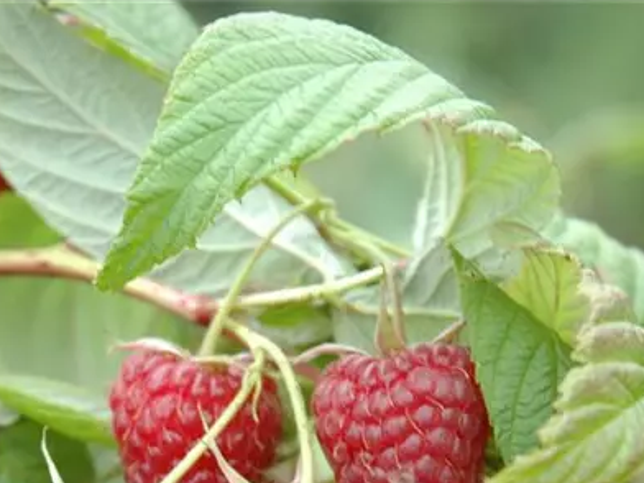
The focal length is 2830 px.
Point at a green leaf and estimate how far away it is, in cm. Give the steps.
Pixel: (265, 122)
Edge pixels: (101, 276), (396, 50)
Size in the image = √((396 - 101)² + (276 - 50)²) = 372 px
Physical size ≈ 4.0 cm
Depth = focal length × physical size / size in the image = 2830 × 4.0 / 372 = 30.4 cm
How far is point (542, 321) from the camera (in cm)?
32.6
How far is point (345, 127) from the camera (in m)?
0.30
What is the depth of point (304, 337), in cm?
35.9
